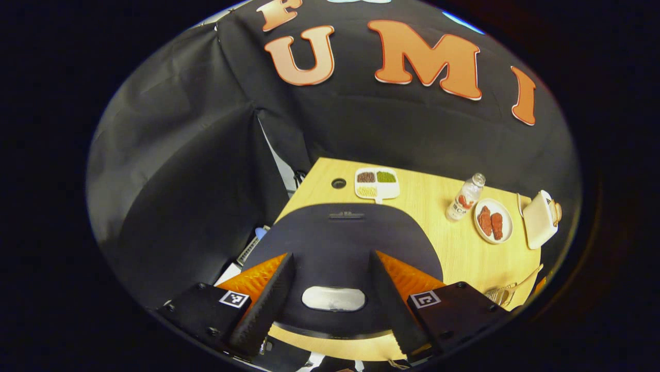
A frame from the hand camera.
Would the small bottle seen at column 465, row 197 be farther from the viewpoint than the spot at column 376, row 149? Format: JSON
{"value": false}
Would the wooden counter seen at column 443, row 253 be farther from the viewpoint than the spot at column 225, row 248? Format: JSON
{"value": false}
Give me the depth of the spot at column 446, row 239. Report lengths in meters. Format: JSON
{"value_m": 0.372}
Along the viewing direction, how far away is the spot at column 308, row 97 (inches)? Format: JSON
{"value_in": 21.4}
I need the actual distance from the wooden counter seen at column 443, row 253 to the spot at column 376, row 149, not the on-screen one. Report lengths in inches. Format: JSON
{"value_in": 19.3}
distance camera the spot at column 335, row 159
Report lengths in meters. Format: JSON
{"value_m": 0.708}
